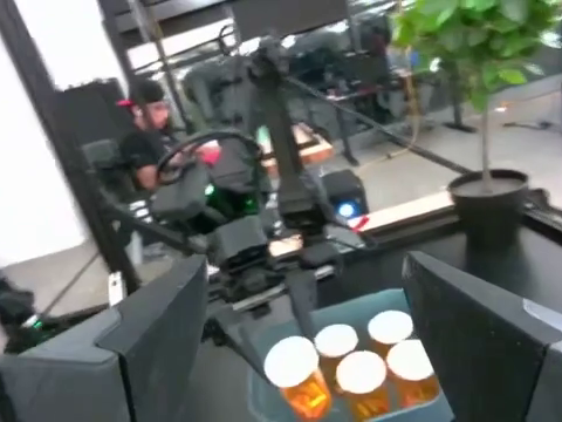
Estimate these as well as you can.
**Question:** Let me know the depth of the blue bin. Give it in mm. Just the number.
**Answer:** 452

**Question:** For a two-finger grasp, how wide is the white cap at pixel <362, 368>? Give it in mm. Just the number.
**Answer:** 48

**Question:** How much is the distance from the white cap at pixel <362, 368> to the blue bin at pixel <354, 312>? Give it in mm. Just the number.
**Answer:** 90

**Question:** Need depth of the white cap at pixel <362, 368> from the camera. Give it in mm. Just the number.
**Answer:** 368

